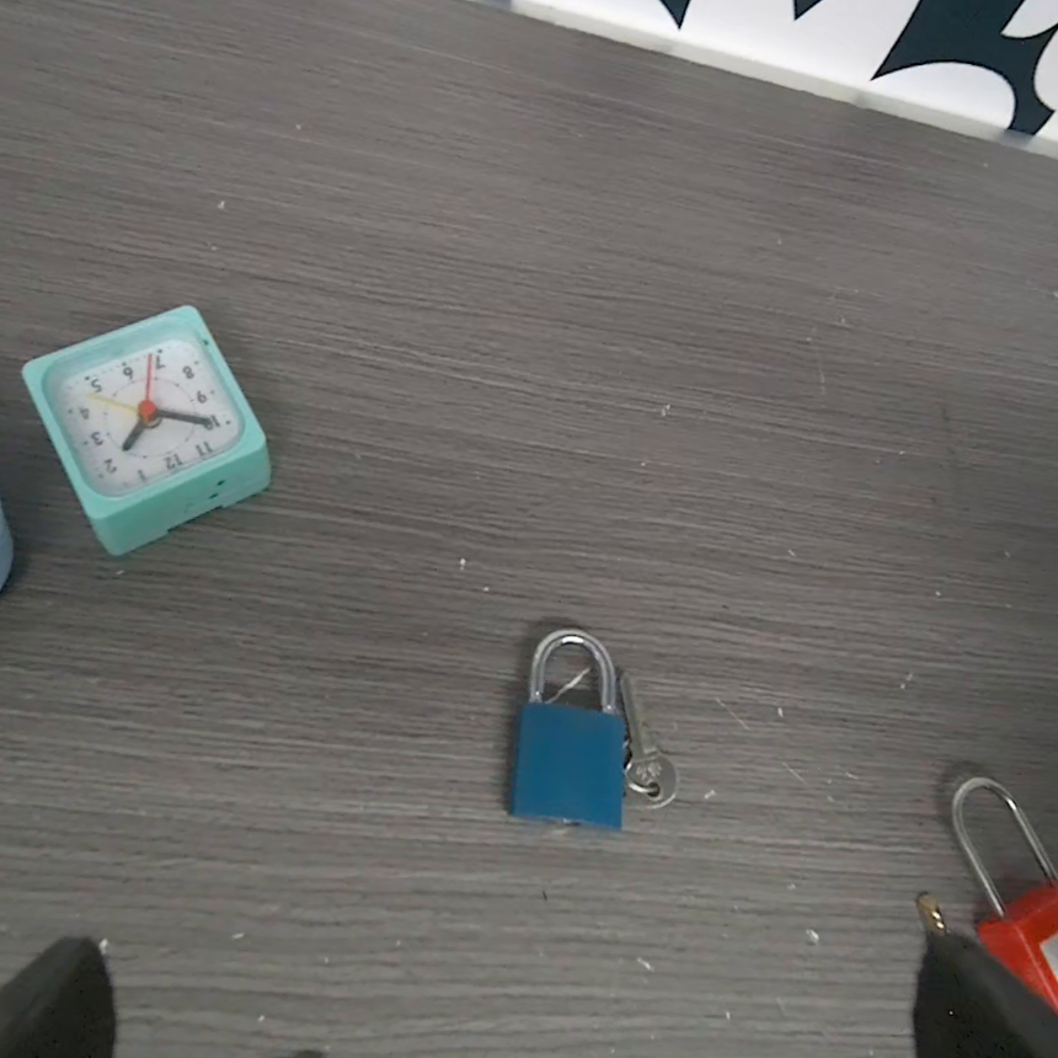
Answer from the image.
<question>What is the true 3D distance from the key near (648, 770) to the blue padlock near (575, 744)?</question>
<answer>Around 1.2 inches</answer>
<question>From this vantage point, how far off is the blue padlock?</question>
<answer>Around 10.9 inches</answer>
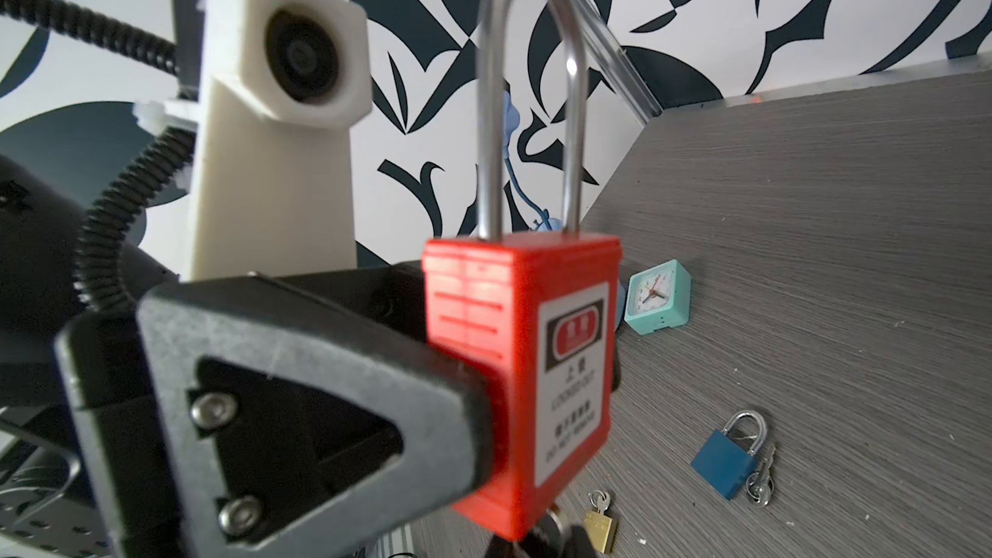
<question>What is the true 3D distance from the red padlock near (519, 290) to the brass padlock near (596, 517)?</question>
<answer>Around 14.2 inches</answer>
<question>From this vantage point, how far off is the blue padlock near (723, 464)?</question>
<answer>Around 12.1 inches</answer>
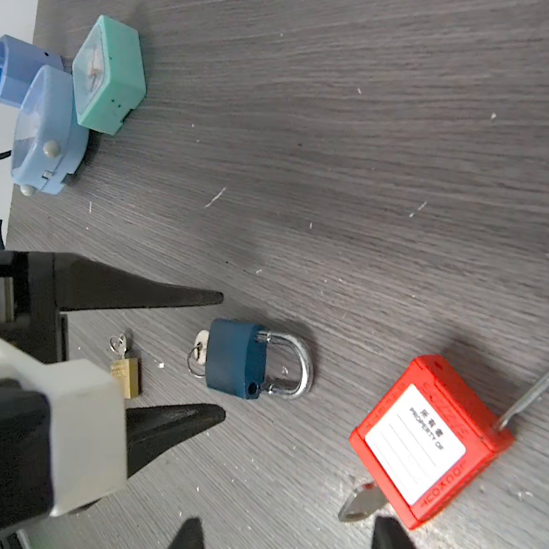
<question>From this vantage point, how far off is the red padlock near (427, 439)?</question>
<answer>Around 6.3 inches</answer>
